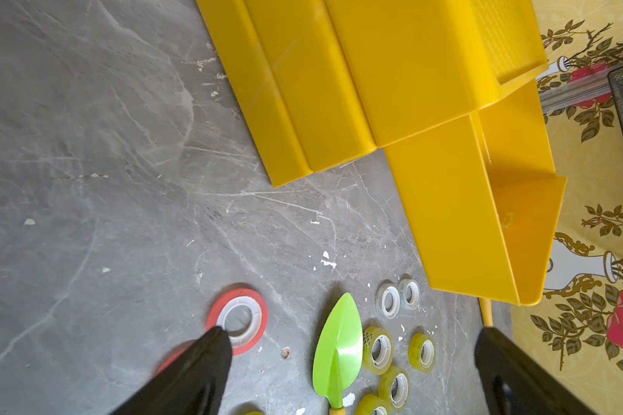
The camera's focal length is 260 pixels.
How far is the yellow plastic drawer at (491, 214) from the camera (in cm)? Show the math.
True size: about 10.6 cm
Endpoints: (459, 117), (522, 304)
Size in pixels = sqrt((522 - 459)^2 + (304 - 117)^2) = 197 px
Distance = focal length * true size / size in pixels = 260 * 10.6 / 197 = 14.0 cm
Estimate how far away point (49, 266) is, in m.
0.170
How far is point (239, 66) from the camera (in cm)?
23.7
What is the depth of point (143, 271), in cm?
20.1
